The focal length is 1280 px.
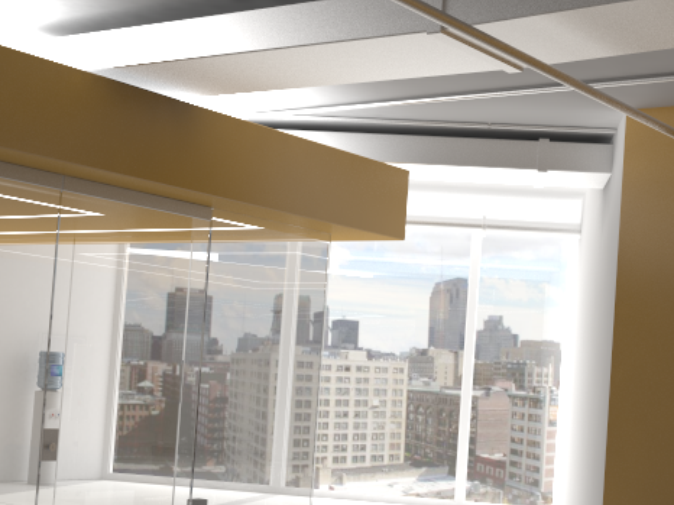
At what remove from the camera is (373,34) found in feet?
26.8

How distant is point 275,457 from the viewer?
12.0m

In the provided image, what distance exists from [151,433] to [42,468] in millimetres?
1180

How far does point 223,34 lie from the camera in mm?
8965

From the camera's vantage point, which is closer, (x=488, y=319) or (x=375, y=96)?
(x=375, y=96)

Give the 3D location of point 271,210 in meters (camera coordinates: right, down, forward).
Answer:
(-0.57, -0.36, 11.23)

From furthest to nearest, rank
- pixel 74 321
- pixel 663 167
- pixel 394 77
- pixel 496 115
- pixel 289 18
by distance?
pixel 496 115
pixel 663 167
pixel 74 321
pixel 394 77
pixel 289 18

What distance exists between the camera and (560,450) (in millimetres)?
18424

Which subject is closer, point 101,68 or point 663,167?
point 101,68

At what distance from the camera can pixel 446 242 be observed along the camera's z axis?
20036mm

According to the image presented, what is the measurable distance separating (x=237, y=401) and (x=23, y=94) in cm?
376

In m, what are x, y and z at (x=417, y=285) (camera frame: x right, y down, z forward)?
(1.25, 0.52, 20.02)

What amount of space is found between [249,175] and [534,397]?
9891 mm

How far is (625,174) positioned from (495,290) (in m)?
8.19

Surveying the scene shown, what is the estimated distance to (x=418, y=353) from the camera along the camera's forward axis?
1990 cm

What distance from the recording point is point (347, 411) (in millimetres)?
19923

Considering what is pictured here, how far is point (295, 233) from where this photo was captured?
12.2 metres

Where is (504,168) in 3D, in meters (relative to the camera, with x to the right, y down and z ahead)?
(1.70, -0.85, 13.11)

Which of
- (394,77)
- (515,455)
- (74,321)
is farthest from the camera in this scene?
(515,455)

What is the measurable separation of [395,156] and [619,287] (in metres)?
2.83

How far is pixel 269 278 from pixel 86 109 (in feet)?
9.91

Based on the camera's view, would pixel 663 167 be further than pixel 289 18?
Yes

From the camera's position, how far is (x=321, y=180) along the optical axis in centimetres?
1175
